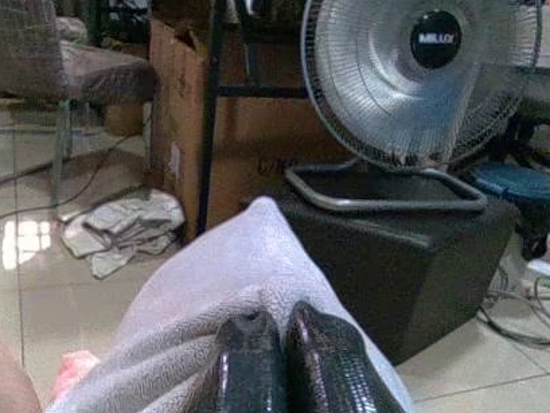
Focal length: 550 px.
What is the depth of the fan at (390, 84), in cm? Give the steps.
Actual size ≈ 40.0 cm
Opposite edges: (305, 84), (525, 84)
Size in the image = 525 - 305 = 220 px
Depth = focal length * actual size / size in the image = 550 * 40.0 / 220 = 100.0 cm
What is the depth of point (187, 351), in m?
0.114
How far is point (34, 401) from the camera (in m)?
0.517
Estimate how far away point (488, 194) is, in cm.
128.8
